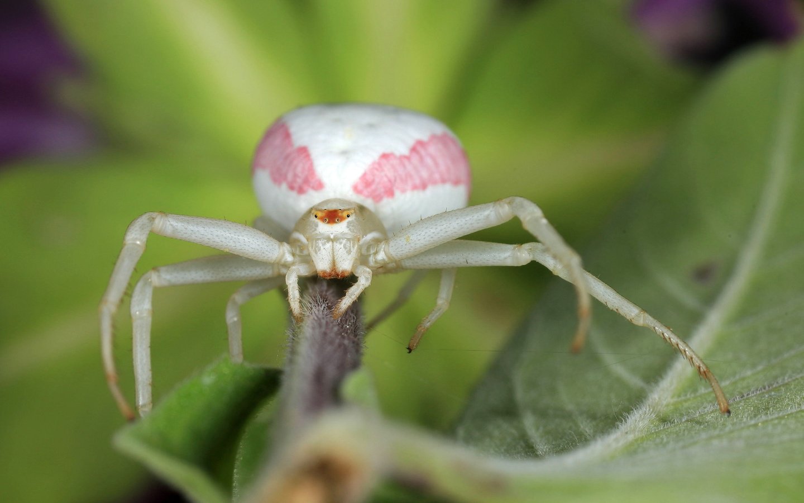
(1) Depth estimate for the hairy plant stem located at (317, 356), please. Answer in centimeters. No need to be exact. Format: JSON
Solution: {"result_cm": 4}
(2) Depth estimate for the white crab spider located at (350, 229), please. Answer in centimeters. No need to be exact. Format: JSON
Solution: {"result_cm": 5}
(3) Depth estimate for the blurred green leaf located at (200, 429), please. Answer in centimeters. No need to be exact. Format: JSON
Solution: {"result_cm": 4}
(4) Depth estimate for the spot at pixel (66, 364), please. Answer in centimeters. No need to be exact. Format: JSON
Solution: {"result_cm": 7}
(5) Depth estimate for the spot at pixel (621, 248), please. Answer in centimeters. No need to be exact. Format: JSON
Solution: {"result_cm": 6}
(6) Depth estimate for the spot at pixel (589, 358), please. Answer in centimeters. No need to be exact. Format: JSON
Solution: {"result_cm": 6}
